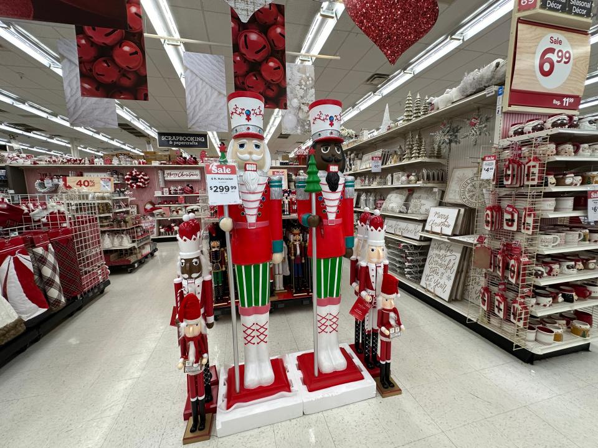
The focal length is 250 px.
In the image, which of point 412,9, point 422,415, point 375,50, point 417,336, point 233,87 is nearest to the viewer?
point 422,415

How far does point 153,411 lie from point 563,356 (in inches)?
136

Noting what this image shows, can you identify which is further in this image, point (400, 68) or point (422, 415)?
point (400, 68)

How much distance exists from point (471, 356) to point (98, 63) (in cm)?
468

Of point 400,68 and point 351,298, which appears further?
point 400,68

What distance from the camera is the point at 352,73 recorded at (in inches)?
221

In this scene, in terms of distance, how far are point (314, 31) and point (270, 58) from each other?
197 centimetres

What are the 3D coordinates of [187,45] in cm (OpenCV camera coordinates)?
(-206, -331, 453)

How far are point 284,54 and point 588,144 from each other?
2.99m

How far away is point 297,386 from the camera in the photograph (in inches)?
69.4

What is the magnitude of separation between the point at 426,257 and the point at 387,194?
1486 millimetres

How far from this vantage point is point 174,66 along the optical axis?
508 cm

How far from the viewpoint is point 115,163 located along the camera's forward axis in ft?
21.7

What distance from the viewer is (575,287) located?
227cm

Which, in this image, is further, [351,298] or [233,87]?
[233,87]

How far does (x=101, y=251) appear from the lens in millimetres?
3871

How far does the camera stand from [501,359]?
2180mm

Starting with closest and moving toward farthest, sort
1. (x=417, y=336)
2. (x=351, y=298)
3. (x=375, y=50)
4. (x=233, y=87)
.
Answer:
1. (x=417, y=336)
2. (x=351, y=298)
3. (x=375, y=50)
4. (x=233, y=87)

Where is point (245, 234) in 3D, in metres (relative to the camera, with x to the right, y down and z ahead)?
(-0.35, 0.07, 1.60)

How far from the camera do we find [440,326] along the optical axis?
2.73 metres

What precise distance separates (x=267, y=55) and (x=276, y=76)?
224 mm

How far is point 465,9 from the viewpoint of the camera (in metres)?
3.63

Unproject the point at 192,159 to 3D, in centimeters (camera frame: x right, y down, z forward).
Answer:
(-315, -190, 722)
